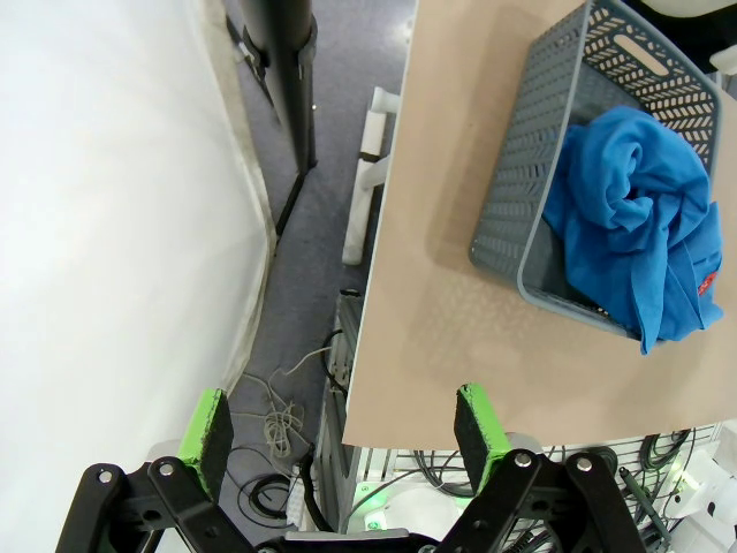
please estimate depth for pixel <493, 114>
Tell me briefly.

Relative to the camera, pixel <493, 114> sits at a depth of 41.0 centimetres.

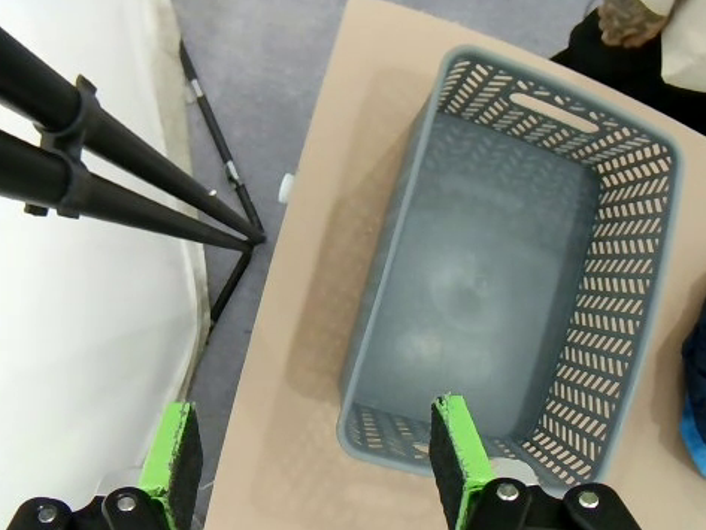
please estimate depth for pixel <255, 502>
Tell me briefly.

Relative to the camera, pixel <255, 502> sits at a depth of 47.3 centimetres.

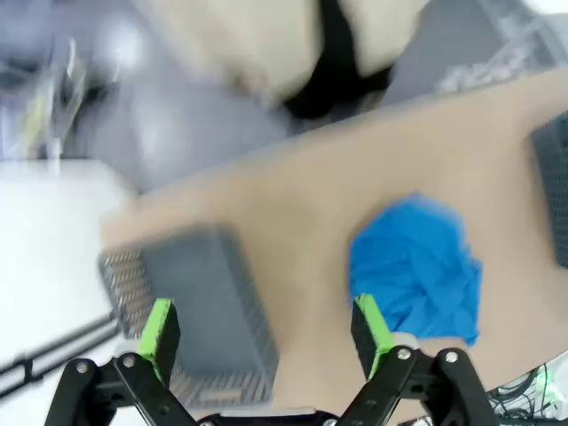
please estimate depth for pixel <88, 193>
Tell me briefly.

Relative to the camera, pixel <88, 193> sits at a depth of 130.7 centimetres.

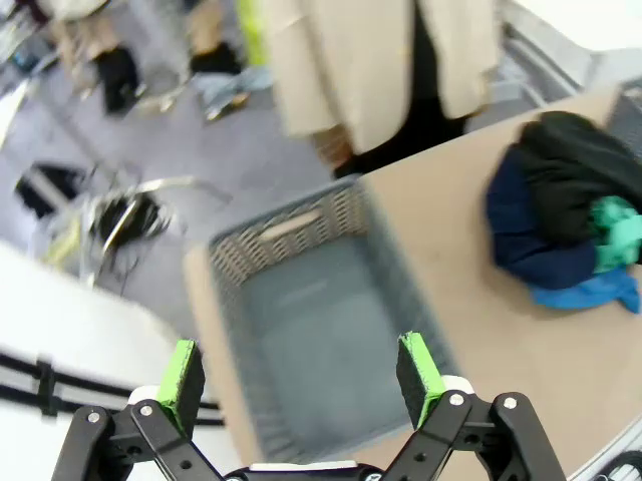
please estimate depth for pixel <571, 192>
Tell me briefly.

Relative to the camera, pixel <571, 192> sits at a depth of 35.5 centimetres.

